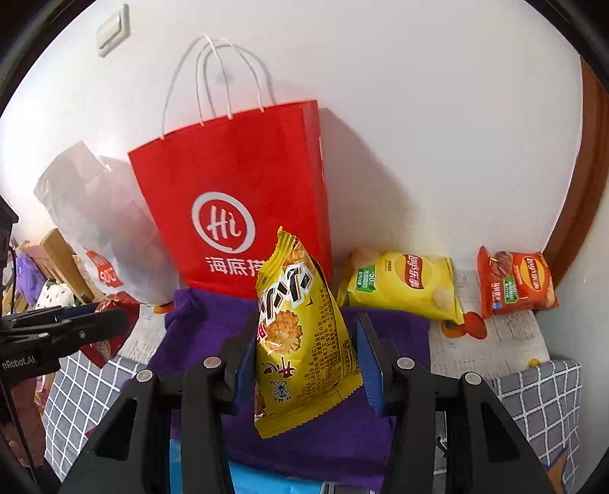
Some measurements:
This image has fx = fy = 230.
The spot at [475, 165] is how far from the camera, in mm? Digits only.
253

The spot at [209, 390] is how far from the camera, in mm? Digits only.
62

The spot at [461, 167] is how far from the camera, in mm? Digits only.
262

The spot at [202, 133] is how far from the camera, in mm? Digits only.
186

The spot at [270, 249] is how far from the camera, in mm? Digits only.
268

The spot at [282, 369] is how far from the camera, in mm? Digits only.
88

